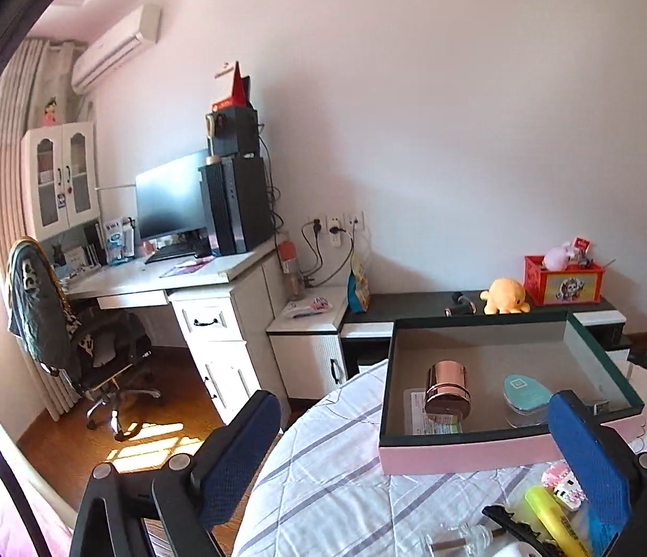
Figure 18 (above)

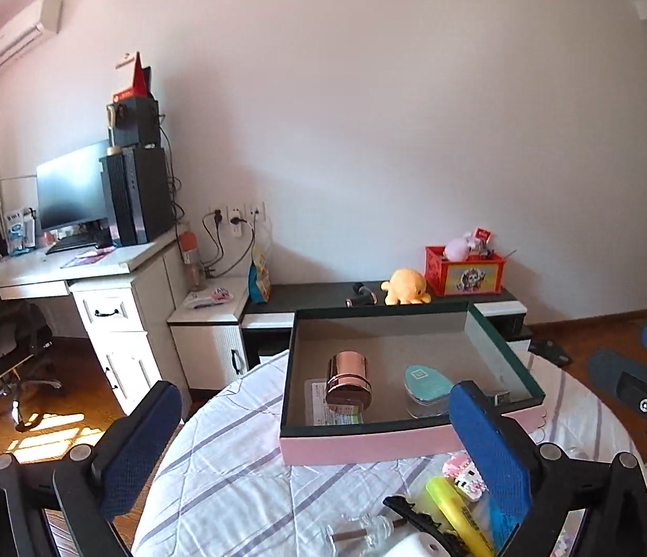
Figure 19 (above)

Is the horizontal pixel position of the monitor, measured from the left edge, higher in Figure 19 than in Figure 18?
No.

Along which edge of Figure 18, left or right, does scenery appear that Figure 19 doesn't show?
Left.

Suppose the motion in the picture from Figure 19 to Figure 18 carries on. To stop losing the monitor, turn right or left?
Right.

